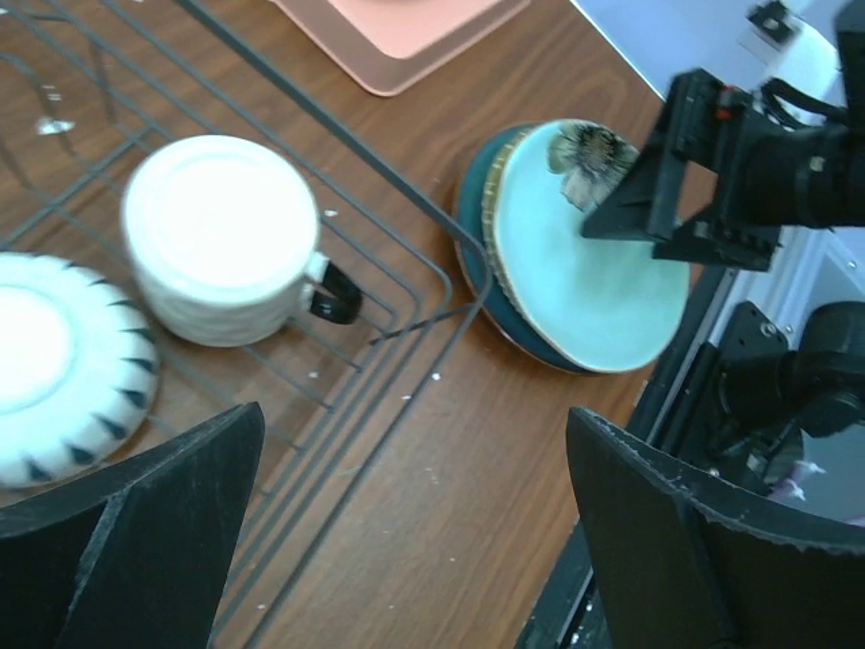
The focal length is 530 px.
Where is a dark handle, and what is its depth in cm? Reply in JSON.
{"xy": [341, 310], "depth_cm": 29.6}
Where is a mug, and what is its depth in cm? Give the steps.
Pixel: (218, 212)
Endpoints: (142, 291), (315, 206)
Size in the image = √((315 - 142)² + (291 - 206)²) = 193 px
Actual size ≈ 8.7 cm
Distance from the camera = focal length · actual size / size in the image = 530 · 8.7 / 193 = 23.9 cm
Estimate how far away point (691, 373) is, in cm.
47.9
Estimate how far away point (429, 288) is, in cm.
39.1
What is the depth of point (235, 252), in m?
0.231
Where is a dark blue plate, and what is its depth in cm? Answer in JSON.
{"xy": [500, 310], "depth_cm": 36.7}
